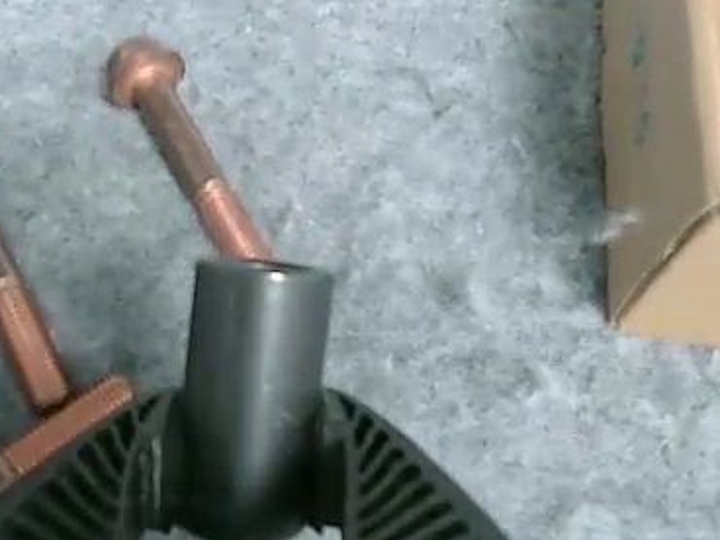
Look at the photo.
The black sleeve located at x=259, y=345 is at a depth of 12.3 cm.
Checking the spot at pixel x=378, y=55 against the spot at pixel x=713, y=419, the one with less depth is the spot at pixel x=713, y=419.
A string stretched from the black sleeve located at x=259, y=345 to the spot at pixel x=501, y=314 would measure 9.4 cm.
Measured in 3D, the distance from the spot at pixel x=699, y=282 to the spot at pixel x=321, y=102 is 10.1 cm.
Of the spot at pixel x=615, y=59 and the spot at pixel x=699, y=282, the shallower in depth is the spot at pixel x=699, y=282.
